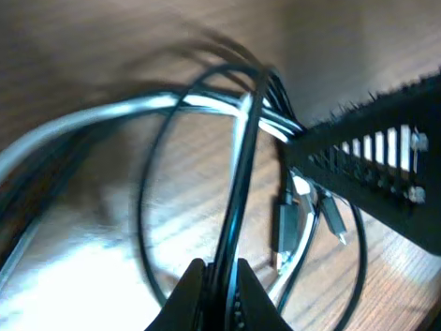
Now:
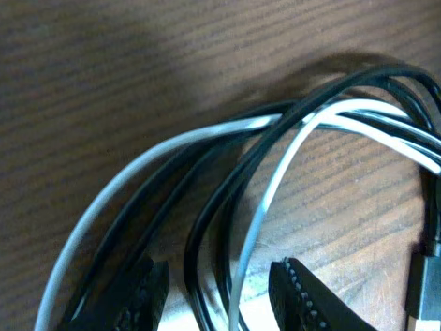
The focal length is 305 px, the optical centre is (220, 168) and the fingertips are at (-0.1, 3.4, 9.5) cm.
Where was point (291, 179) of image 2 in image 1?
[172, 148]
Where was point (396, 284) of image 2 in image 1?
[263, 229]
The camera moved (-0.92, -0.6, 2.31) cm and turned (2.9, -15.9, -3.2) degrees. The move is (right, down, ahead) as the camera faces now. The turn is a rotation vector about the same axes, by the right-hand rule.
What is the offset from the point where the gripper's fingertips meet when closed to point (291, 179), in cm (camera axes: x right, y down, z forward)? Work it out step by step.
Same point in image 1: (172, 148)
Lens distortion: small
With the camera's turn undone = (172, 148) rotated by (-2.9, 15.9, 3.2) degrees = (258, 163)
Shift in x = 258 - 291 = -33 px
Pixels from centre = 258 - 220 = 38 px
Depth = (focal length * move right - pixels from centre * move ahead) / shift = (305 * (-0.92) - 38 * 2.31) / (-33) = (-280.6 - 87.78) / (-33) = -368.38 / (-33) = 11.2 cm
Right of the camera = (x - centre x) * depth / focal length = (291 - 220) * 11.2 / 305 = 2.6 cm
Down from the camera = (y - centre y) * depth / focal length = (179 - 168) * 11.2 / 305 = 0.4 cm
Offset = (right, down, depth) - fingertips = (2.6, 0.4, 11.2) - (-0.1, 3.4, 9.5) = (2.7, -3.0, 1.7) cm
Would closing now pinch that exact spot? no
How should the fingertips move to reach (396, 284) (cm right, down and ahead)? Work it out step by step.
Same point in image 1: (263, 229)
Lens distortion: small
With the camera's turn undone = (263, 229) rotated by (-2.9, 15.9, 3.2) degrees = (352, 256)
Shift in x = 352 - 396 = -44 px
Pixels from centre = 352 - 220 = 132 px
Depth = (focal length * move right - pixels from centre * move ahead) / shift = (305 * (-0.92) - 132 * 2.31) / (-44) = (-280.6 - 304.92) / (-44) = -585.52 / (-44) = 13.3 cm
Right of the camera = (x - centre x) * depth / focal length = (396 - 220) * 13.3 / 305 = 7.7 cm
Down from the camera = (y - centre y) * depth / focal length = (284 - 168) * 13.3 / 305 = 5.1 cm
Offset = (right, down, depth) - fingertips = (7.7, 5.1, 13.3) - (-0.1, 3.4, 9.5) = (7.8, 1.7, 3.8) cm
Would closing now pinch that exact spot? no
